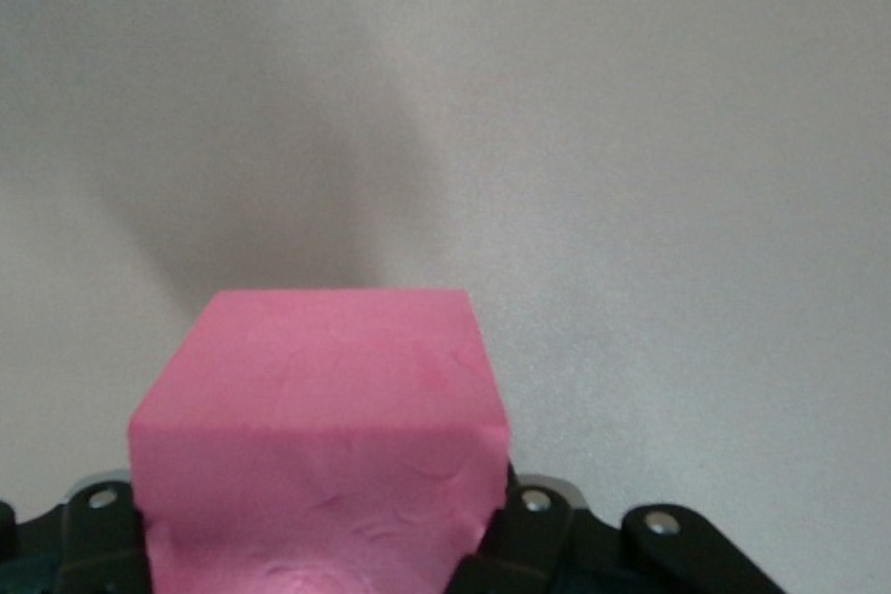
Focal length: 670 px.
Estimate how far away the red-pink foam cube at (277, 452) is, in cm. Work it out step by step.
Real span: about 5.9 cm
Edges: (132, 452), (506, 452)
Span in the image = 506 - 132 = 374 px
Depth = focal length * real span / span in the image = 670 * 5.9 / 374 = 10.6 cm
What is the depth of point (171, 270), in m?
0.23
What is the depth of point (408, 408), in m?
0.11
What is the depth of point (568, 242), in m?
0.23
